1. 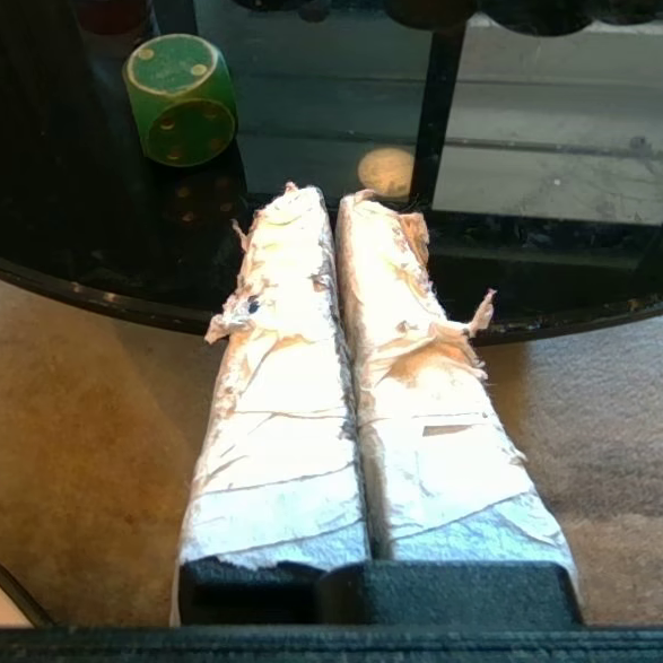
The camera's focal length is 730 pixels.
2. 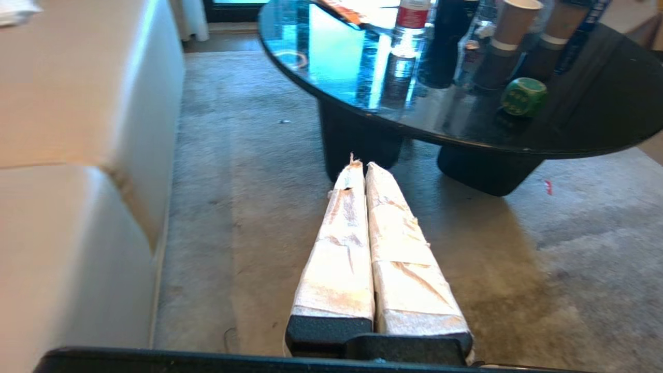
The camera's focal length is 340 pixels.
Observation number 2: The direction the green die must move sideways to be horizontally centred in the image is left.
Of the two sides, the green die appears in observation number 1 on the left.
